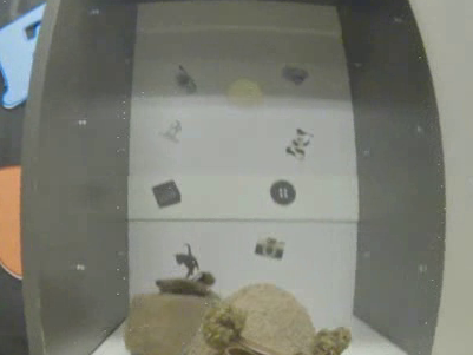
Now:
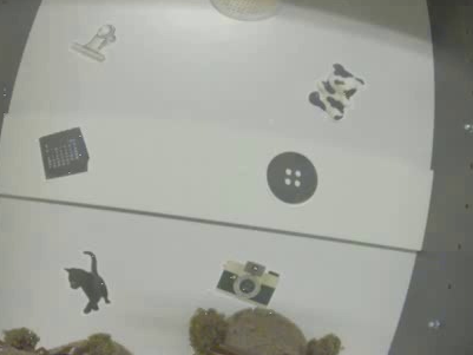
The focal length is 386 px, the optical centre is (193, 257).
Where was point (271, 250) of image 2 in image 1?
[279, 230]
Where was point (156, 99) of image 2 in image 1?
[211, 161]
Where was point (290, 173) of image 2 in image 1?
[281, 191]
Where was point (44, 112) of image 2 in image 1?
[150, 173]
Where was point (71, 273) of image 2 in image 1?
[177, 256]
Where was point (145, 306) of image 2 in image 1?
[219, 266]
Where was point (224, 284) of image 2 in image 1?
[258, 251]
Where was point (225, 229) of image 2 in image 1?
[254, 223]
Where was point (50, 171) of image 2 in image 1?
[160, 204]
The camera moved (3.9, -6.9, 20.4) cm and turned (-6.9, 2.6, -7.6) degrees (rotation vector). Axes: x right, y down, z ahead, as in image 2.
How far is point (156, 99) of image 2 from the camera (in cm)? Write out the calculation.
In image 1: (211, 161)
Lens distortion: too large to triangulate
Estimated depth: about 18.7 cm
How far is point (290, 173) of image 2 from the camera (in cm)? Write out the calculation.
In image 1: (281, 191)
Lens distortion: too large to triangulate
Estimated depth: about 19.4 cm
